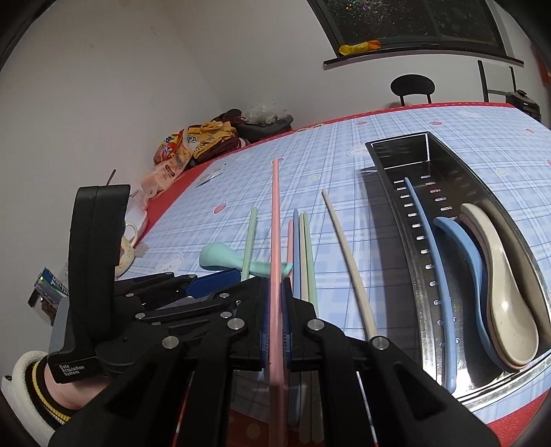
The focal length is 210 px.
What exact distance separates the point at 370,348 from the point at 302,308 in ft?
0.125

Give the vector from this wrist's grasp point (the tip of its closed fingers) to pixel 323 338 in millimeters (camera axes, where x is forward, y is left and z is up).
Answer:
(-59, -17, -5)

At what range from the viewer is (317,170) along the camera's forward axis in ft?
1.071

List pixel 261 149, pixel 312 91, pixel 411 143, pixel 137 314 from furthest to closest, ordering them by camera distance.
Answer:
pixel 312 91
pixel 261 149
pixel 411 143
pixel 137 314

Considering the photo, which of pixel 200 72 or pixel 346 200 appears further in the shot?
pixel 200 72

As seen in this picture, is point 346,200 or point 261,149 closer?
point 346,200

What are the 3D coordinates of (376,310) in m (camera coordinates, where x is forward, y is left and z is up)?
(0.130, -0.073, -0.058)

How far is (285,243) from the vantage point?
0.227 meters

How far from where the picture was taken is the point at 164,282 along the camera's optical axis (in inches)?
6.46

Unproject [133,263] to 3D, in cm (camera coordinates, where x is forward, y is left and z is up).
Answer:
(37.4, 29.9, -7.3)

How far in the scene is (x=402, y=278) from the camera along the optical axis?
0.138 meters

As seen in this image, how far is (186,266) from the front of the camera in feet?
0.902

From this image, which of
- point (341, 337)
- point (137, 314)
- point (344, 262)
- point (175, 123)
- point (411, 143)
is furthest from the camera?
point (175, 123)

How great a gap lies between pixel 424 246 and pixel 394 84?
1.076 meters

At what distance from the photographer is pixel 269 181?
36.7 centimetres

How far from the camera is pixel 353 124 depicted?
43.6cm

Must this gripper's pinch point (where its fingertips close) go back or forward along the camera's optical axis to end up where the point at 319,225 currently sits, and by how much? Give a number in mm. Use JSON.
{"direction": "forward", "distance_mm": 97}

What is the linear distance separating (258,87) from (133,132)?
0.801 meters

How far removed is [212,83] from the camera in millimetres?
1145

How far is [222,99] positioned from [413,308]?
150.8cm

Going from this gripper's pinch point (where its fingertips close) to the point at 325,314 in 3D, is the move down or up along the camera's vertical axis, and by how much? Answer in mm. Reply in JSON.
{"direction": "down", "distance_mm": 28}

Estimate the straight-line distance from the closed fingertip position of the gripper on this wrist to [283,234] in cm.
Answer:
11.5

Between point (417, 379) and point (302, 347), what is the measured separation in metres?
0.045

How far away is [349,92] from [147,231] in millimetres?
1219

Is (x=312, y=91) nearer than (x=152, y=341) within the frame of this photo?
No

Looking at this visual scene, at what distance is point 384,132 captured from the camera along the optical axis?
1.118ft

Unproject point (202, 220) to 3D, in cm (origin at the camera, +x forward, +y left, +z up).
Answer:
(36.5, 12.8, 1.5)
